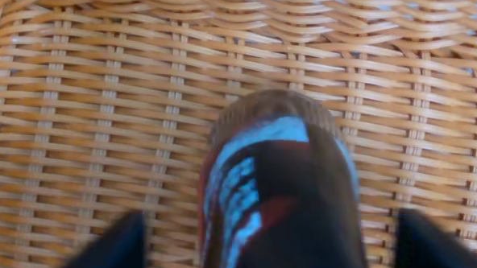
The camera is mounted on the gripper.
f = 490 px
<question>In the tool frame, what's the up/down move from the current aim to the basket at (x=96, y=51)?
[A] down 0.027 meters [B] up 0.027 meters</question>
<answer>B</answer>
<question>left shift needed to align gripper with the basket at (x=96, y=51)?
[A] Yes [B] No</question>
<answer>A</answer>
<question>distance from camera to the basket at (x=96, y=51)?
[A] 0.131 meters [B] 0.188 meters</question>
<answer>B</answer>
